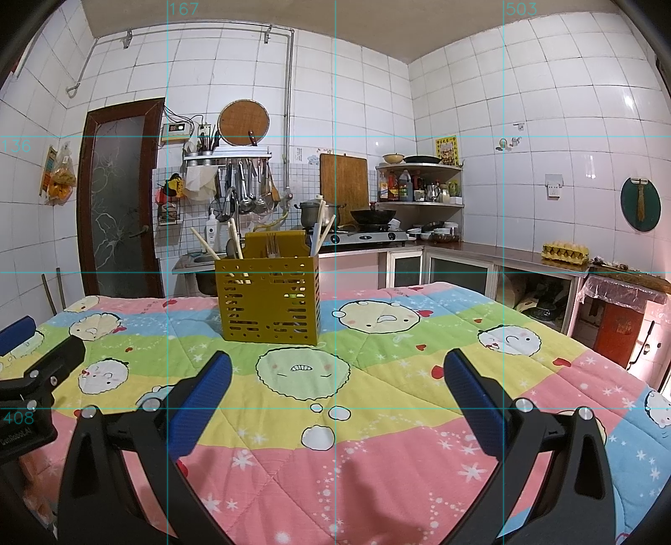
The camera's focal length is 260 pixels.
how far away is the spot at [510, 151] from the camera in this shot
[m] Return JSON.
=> {"answer_m": 1.44}
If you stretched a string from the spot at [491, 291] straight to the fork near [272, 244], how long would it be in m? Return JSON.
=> {"answer_m": 1.30}
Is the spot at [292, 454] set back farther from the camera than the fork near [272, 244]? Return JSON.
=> {"answer": false}
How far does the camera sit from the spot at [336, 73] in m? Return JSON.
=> {"answer_m": 1.73}
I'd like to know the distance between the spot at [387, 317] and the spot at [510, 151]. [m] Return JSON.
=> {"answer_m": 1.87}
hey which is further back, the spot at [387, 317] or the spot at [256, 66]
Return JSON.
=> {"answer": "spot at [256, 66]"}
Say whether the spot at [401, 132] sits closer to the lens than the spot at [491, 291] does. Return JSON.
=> {"answer": false}
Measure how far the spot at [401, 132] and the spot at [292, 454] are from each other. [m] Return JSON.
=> {"answer_m": 2.59}
